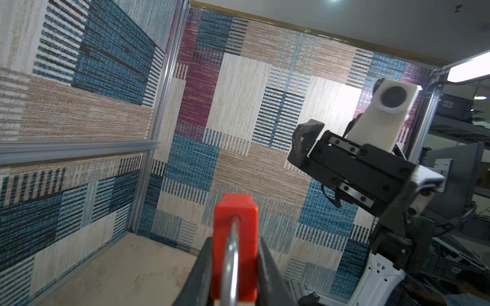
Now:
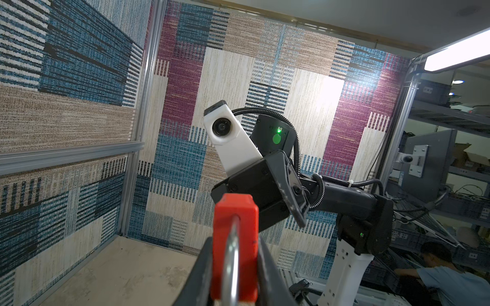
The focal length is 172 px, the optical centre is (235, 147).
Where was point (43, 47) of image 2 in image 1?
[79, 46]
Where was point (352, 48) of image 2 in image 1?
[370, 57]
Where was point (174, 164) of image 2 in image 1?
[186, 165]
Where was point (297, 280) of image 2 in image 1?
[307, 293]
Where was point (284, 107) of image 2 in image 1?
[299, 113]
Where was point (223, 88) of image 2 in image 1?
[239, 93]
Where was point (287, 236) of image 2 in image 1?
[297, 246]
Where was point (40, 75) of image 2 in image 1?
[74, 72]
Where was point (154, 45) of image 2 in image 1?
[175, 49]
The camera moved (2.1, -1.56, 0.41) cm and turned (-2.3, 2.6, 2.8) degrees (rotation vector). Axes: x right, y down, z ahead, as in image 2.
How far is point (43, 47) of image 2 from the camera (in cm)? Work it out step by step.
Match in image 1: (79, 46)
Lens distortion: small, but non-square pixels can throw off triangulation
Estimated depth ≈ 35.2 cm
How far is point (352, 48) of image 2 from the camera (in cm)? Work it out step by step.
Match in image 1: (370, 57)
Lens distortion: small, but non-square pixels can throw off triangulation
Estimated depth ≈ 66.5 cm
